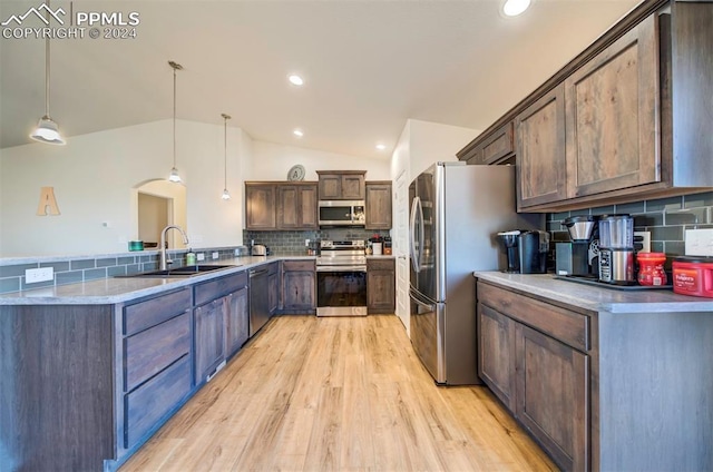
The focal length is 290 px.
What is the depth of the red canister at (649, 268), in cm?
135.7
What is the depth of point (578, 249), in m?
1.73
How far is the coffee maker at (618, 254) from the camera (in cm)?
143.8
